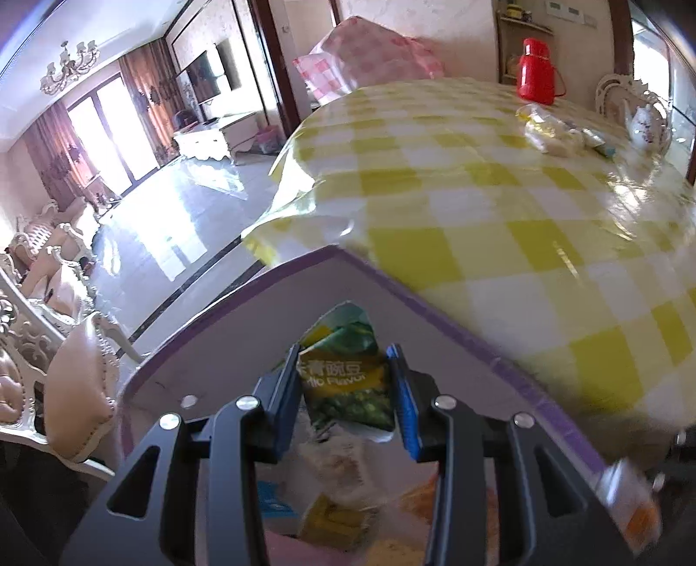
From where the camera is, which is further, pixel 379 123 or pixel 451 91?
pixel 451 91

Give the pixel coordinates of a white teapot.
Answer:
(645,126)

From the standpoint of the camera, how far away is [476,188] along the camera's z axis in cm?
22.4

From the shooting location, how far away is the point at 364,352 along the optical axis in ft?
0.334

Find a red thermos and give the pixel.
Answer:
(537,70)

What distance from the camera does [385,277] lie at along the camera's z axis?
186mm

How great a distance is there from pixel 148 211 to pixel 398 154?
328.3cm

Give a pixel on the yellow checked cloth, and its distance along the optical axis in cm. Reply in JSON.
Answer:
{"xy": [500, 196], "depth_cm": 21.2}

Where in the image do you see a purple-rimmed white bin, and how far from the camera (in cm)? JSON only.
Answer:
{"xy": [244, 348], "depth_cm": 20.2}

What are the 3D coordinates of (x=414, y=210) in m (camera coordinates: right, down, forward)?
(0.056, -0.064, 0.212)

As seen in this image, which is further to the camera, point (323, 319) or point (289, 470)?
point (289, 470)

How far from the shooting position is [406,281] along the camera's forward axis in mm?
176

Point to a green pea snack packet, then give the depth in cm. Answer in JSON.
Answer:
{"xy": [345, 374], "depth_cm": 9.7}

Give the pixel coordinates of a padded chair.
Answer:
[82, 383]

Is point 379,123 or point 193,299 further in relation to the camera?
point 193,299

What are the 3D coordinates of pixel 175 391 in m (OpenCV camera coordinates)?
(-0.149, 0.091, 0.185)

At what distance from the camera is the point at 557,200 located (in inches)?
7.93

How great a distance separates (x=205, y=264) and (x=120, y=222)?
2.429 metres

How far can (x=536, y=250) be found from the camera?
0.164 metres

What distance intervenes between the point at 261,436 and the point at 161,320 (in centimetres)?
160.5

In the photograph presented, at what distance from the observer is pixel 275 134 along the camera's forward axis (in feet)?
8.226

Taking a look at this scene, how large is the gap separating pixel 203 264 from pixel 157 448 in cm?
171.6

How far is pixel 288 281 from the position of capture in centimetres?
21.7
